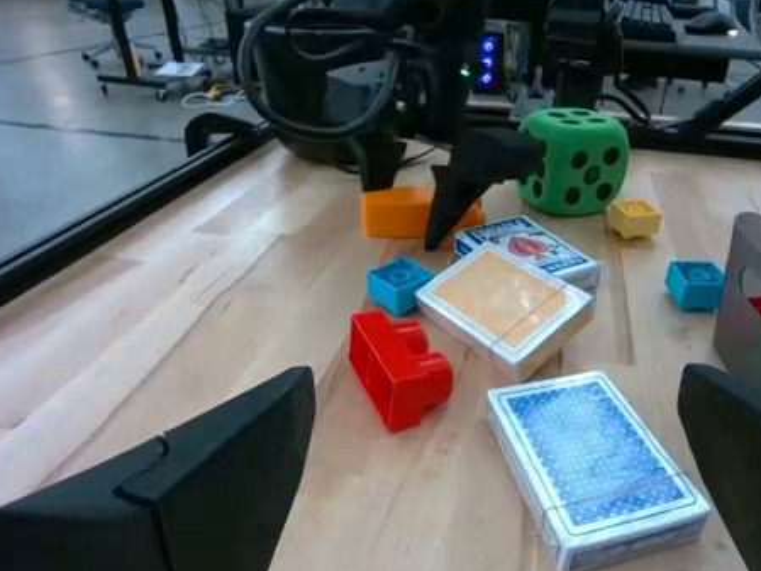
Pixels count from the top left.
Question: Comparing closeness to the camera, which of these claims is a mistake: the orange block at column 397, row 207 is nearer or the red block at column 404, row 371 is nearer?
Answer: the orange block is nearer

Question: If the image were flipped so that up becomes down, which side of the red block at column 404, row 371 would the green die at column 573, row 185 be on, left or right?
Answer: right

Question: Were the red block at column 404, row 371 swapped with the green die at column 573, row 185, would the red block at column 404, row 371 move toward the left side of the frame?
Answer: no

